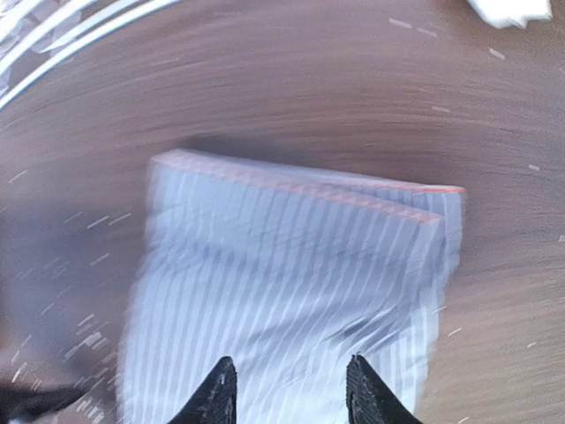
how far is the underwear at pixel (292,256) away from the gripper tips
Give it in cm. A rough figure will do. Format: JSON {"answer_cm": 6}
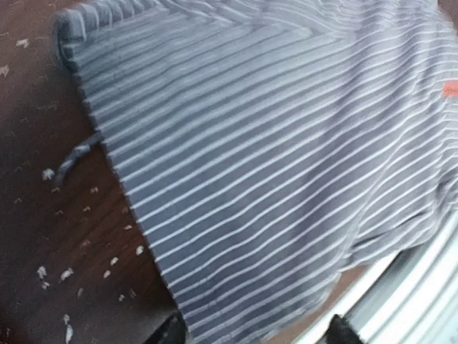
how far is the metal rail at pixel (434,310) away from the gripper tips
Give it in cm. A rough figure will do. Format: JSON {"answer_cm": 16}
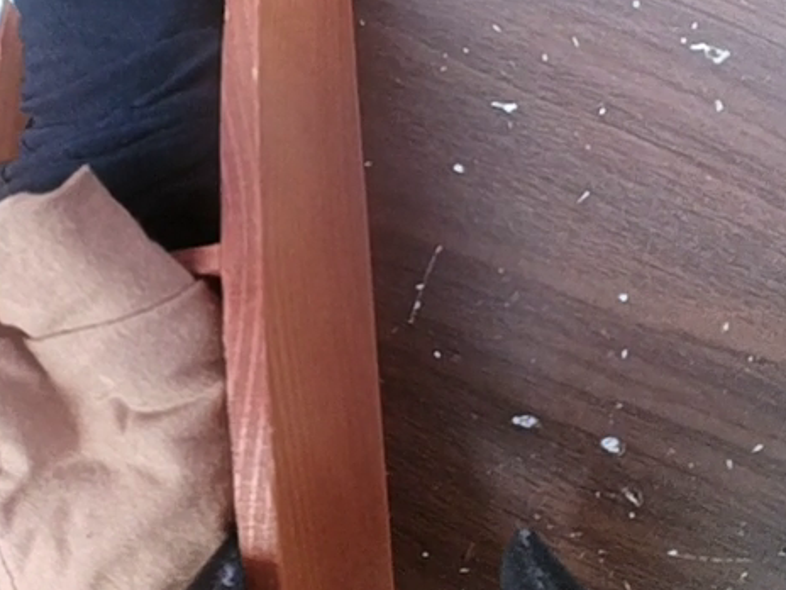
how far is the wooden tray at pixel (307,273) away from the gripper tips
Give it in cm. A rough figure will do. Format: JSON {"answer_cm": 5}
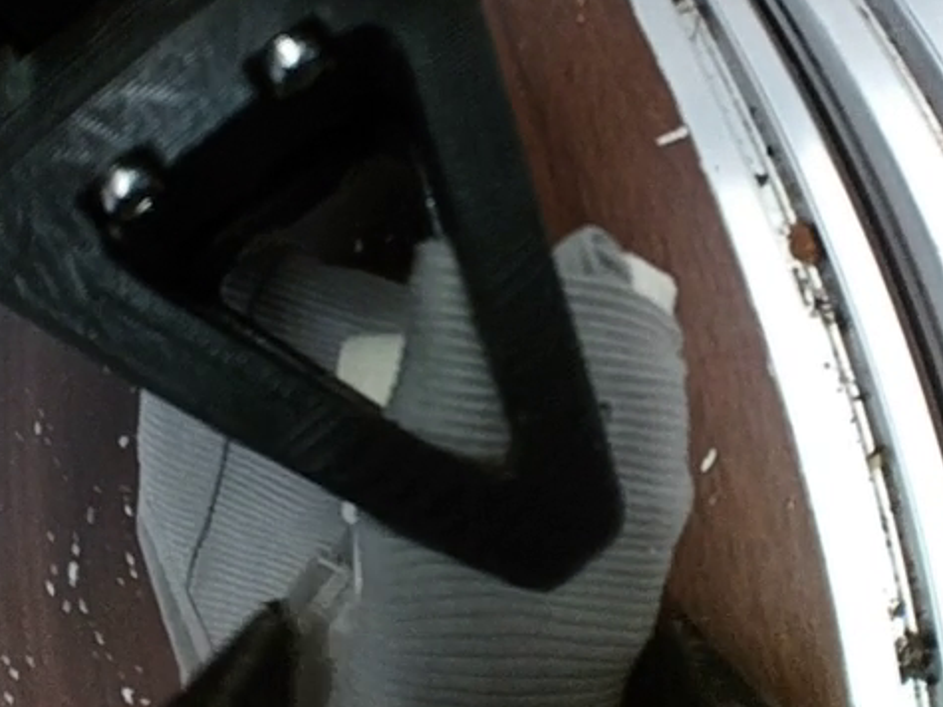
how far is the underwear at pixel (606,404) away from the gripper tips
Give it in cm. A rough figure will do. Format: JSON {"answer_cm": 5}
